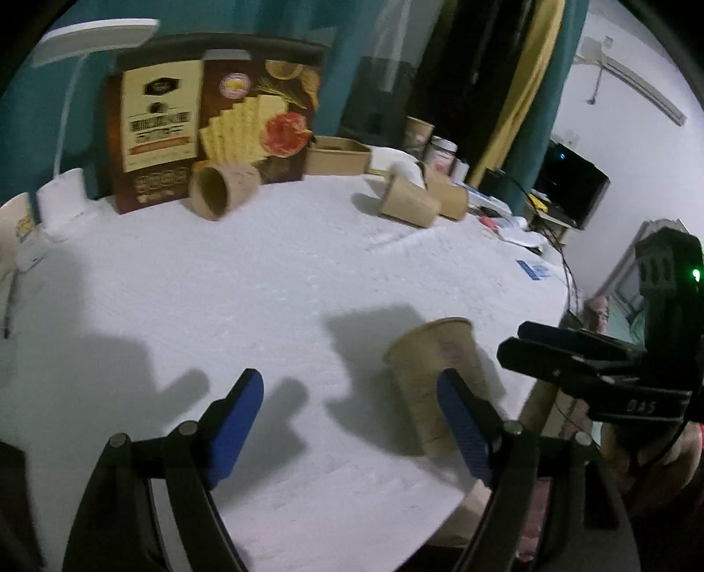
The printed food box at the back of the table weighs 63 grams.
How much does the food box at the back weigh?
63 grams
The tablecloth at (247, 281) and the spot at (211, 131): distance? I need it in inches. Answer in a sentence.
Measured point to point, the tablecloth at (247, 281) and the spot at (211, 131) are 9.7 inches apart.
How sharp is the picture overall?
Somewhat soft and grainy
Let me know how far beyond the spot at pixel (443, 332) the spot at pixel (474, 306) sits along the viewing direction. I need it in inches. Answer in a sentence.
From the viewpoint, the spot at pixel (474, 306) is farther than the spot at pixel (443, 332) by approximately 5.7 inches.
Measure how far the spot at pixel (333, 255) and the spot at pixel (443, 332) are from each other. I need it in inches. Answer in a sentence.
The segment joining the spot at pixel (333, 255) and the spot at pixel (443, 332) has a length of 7.3 inches.
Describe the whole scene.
A table with a white covering holds several brown paper cups, some of them tipped over, along with a brown box showing pictures of food and a white lamp. Black gripper jaws with blue pads reach in from the bottom, and another black gripper is at the right. Teal and yellow curtains hang behind the table, and a dark screen stands near a white wall.
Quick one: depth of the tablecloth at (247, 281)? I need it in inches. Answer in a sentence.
The tablecloth at (247, 281) has a depth from the camera of 10.1 inches.
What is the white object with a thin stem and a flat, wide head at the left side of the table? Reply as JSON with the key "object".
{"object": "desk lamp"}
